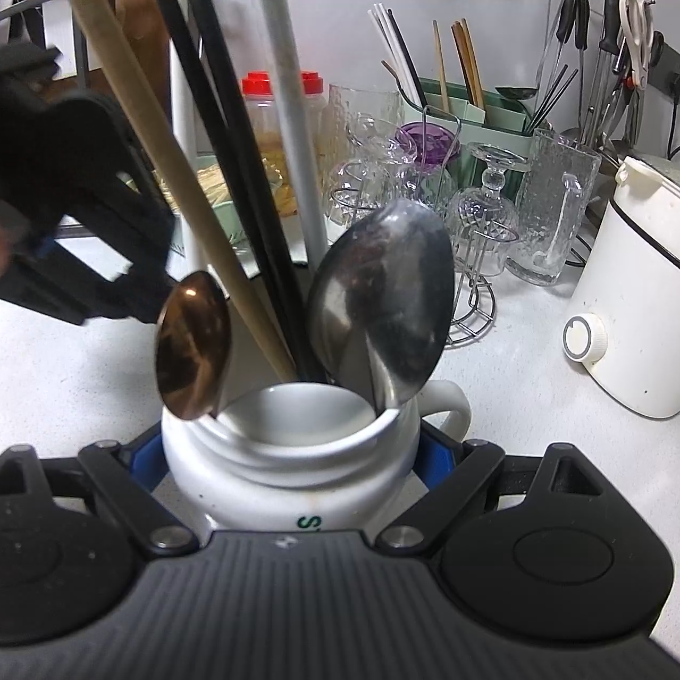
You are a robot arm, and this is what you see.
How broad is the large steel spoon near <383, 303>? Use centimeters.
~3.2 centimeters
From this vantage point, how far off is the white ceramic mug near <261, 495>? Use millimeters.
~83 millimeters
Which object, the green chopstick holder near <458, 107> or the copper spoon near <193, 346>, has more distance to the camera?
The green chopstick holder
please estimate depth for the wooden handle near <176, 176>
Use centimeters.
~7.5 centimeters
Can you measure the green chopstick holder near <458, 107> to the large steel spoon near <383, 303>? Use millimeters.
~421 millimeters
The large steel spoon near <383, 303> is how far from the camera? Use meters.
~0.079 meters
